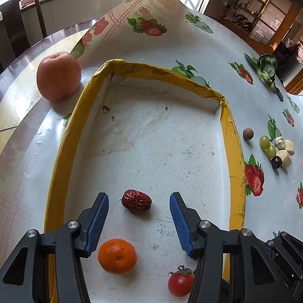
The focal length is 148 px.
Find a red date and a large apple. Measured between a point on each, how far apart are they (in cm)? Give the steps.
Red date: pixel (136, 200), depth ≈ 13.6 cm
Large apple: pixel (59, 76), depth ≈ 14.8 cm
Difference across the image ≈ 17.5 cm
Depth difference = 14.8 − 13.6 = 1.2 cm
Straight-line distance = √(difference across the image² + depth difference²) = √(17.5² + 1.2²) = 17.5 cm
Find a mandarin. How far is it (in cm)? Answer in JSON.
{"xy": [117, 256], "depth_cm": 10.3}
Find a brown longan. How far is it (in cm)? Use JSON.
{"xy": [247, 134], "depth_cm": 20.5}
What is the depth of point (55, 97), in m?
0.17
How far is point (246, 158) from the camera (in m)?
0.20
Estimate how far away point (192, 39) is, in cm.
24.6
